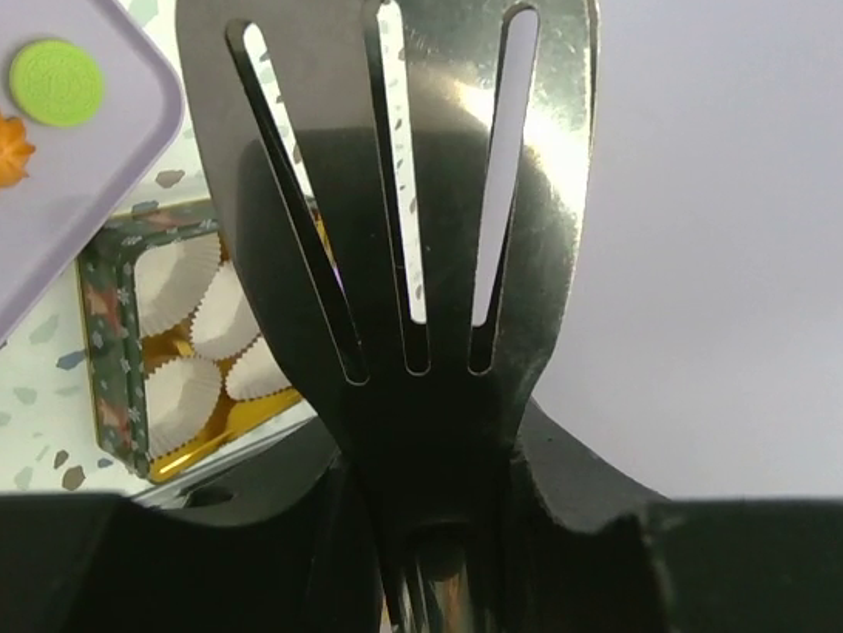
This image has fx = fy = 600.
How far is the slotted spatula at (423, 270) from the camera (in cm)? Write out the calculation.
True span: about 4.4 cm
Edge pixels: (238, 270), (573, 270)
Span in pixels = 573 - 238 = 335 px
Depth = focal length * true span / span in pixels = 600 * 4.4 / 335 = 7.9 cm
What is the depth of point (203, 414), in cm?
44.0
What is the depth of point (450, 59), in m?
0.069
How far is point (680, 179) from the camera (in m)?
0.663
